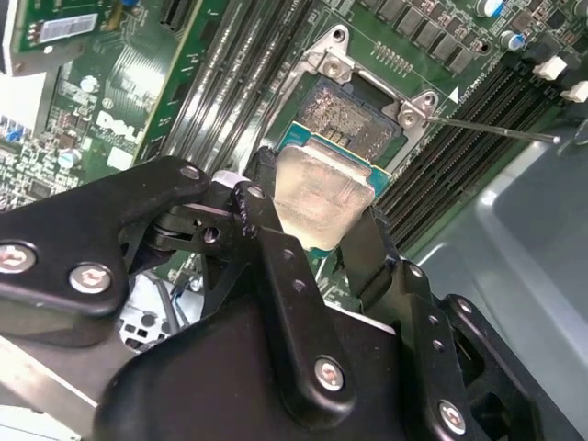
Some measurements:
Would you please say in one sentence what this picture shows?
The picture shows a black robotic gripper handling a processor at the socket of a green computer motherboard.
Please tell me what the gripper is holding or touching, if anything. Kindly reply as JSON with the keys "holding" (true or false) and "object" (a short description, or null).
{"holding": true, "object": "a computer processor with a metal top and a blue-green edge"}
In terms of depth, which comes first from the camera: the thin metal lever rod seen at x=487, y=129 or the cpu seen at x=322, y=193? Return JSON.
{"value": "cpu"}
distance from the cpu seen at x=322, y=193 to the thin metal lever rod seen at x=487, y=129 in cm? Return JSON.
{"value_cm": 10.3}
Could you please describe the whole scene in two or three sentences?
A black robotic gripper with silver screws reaches over a green circuit board and holds a computer processor near an open metal-framed socket. Long memory slots run along both sides of the socket, and a thin metal lever sticks out to the right. A smooth grey surface is visible on the right side of the view.
